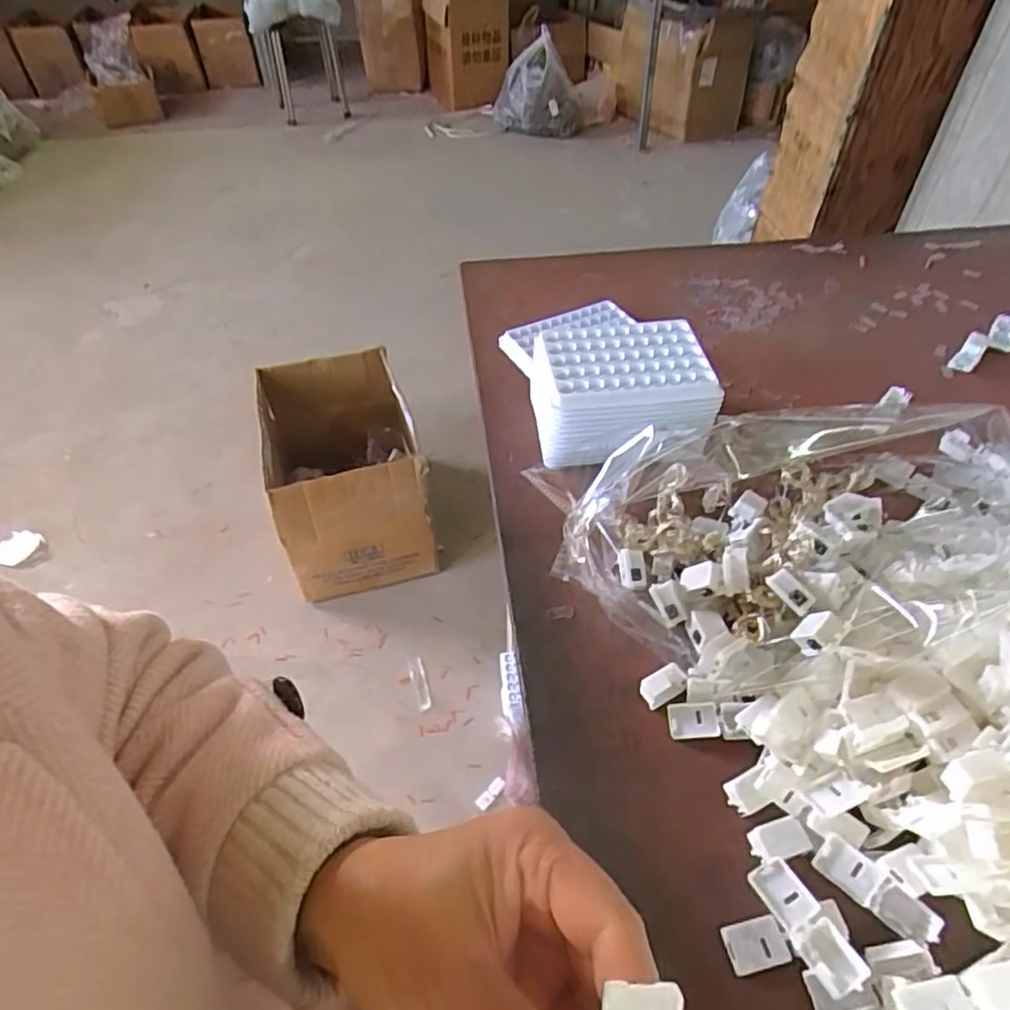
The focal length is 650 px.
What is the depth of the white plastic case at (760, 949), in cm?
30.5
